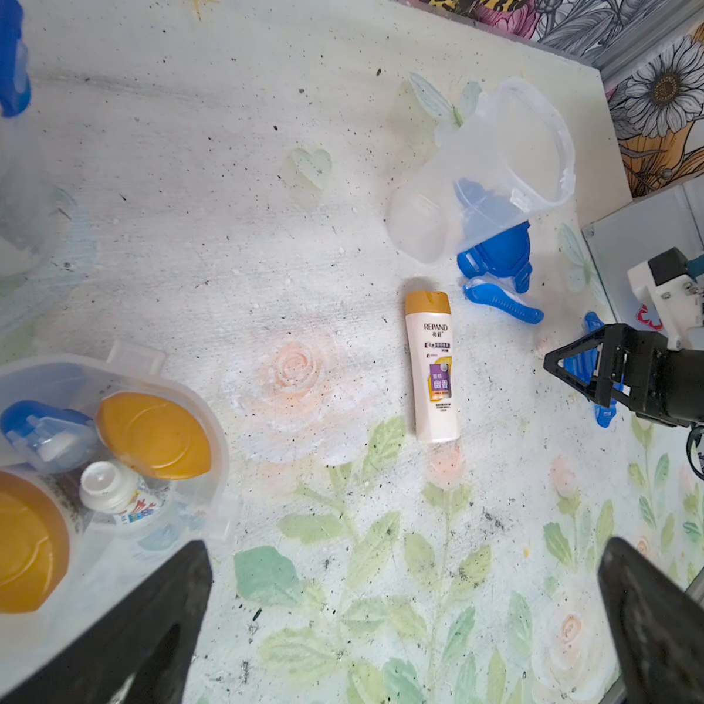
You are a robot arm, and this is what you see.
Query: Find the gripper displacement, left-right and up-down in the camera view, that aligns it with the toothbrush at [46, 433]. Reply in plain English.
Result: The end effector points straight at the toothbrush at [46, 433] after shifting 12 cm left and 0 cm up.
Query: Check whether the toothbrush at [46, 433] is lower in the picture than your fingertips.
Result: No.
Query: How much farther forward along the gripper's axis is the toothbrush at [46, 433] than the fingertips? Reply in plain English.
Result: Along where the gripper points, the separation between its tips and the toothbrush at [46, 433] is 4 cm.
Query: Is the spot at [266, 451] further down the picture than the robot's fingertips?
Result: No.
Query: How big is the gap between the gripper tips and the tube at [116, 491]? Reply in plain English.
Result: Measured at the fingertips, my distance to the tube at [116, 491] is 12 cm.
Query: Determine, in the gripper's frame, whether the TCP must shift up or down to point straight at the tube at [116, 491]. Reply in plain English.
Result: For pointing at the tube at [116, 491], the required vertical shift in the gripper frame is down.
